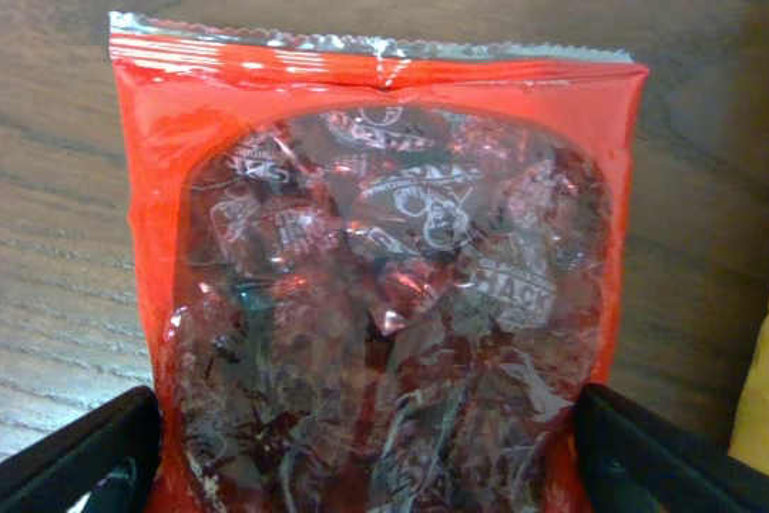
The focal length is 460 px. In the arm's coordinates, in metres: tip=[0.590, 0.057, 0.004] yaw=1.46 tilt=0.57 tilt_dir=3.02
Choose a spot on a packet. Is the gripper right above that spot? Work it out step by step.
Packet: pixel (380, 178)
Going straight down, the gripper lands at: (357, 424)
Error right in the picture ≈ 0.004 m
Error up in the picture ≈ 0.046 m
Picture right, in the arm's axes = (cos(yaw), sin(yaw)) = (cos(1.46), sin(1.46)) = (0.111, 0.994)
Picture up, in the arm's axes = (-sin(yaw), cos(yaw)) = (-0.994, 0.111)
Move = error right × picture right + error up × picture up = 0.004 × (0.111, 0.994) + 0.046 × (-0.994, 0.111) = (-0.045, 0.009) m
Target = tip + move = (0.590, 0.057) + (-0.045, 0.009) = (0.545, 0.066) m
Distance to move = √((-0.045)² + 0.009²) = 0.046 m
Lined up (within 0.02 m)? 0.046 ≥ 0.02, so no
